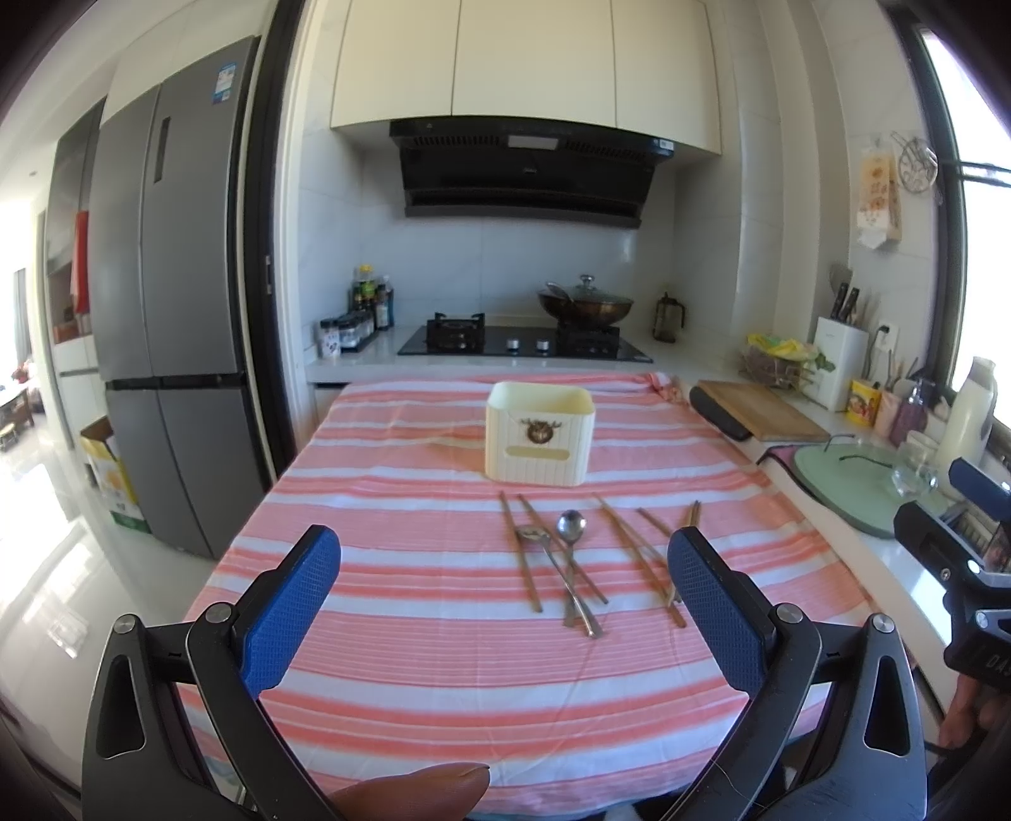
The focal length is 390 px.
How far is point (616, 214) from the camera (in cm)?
126.5
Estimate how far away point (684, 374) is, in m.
1.007
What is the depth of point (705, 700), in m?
0.251
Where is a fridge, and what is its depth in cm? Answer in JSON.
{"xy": [166, 429], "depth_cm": 96.8}
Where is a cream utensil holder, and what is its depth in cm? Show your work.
Position in the image: (538, 429)
Edge pixels: (486, 429), (591, 438)
Size in pixels = √((591 − 486)² + (438 − 429)²) = 105 px
Physical size ≈ 15.5 cm
Depth = focal length × physical size / size in pixels = 390 × 15.5 / 105 = 57.6 cm
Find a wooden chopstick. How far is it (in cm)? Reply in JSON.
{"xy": [521, 551], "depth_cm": 46.2}
